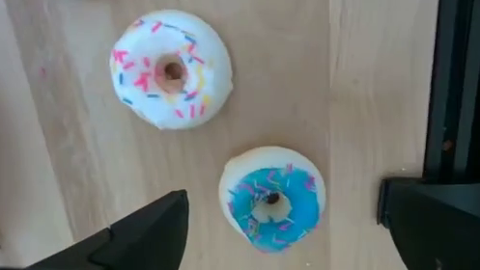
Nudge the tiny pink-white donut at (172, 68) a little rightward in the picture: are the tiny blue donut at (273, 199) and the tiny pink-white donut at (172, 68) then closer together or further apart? Closer together.
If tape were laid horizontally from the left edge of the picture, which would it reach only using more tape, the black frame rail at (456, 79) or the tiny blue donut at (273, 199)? The black frame rail.
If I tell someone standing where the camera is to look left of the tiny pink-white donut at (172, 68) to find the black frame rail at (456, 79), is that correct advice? No.
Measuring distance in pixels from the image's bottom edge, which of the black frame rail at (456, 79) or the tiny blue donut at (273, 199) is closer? The tiny blue donut.
